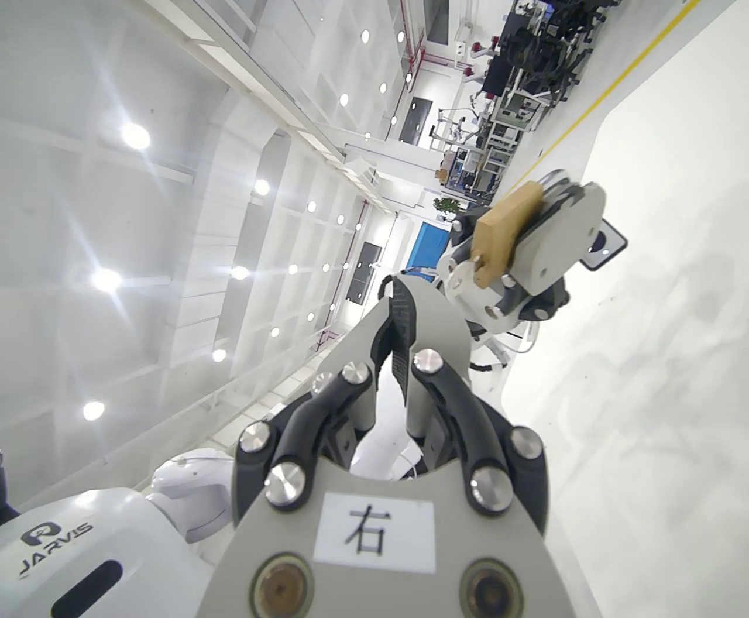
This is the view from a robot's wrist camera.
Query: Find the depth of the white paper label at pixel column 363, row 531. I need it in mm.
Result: 52 mm.
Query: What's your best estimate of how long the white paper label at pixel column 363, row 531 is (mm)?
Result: 23 mm.
